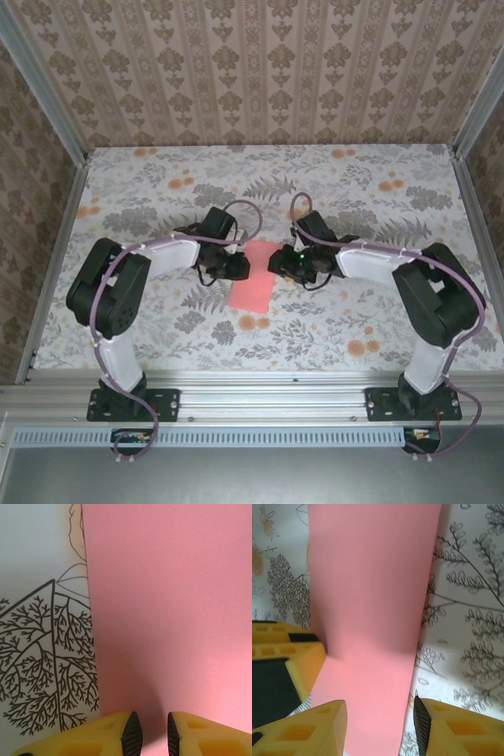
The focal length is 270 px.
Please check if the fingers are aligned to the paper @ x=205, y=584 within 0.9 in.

no

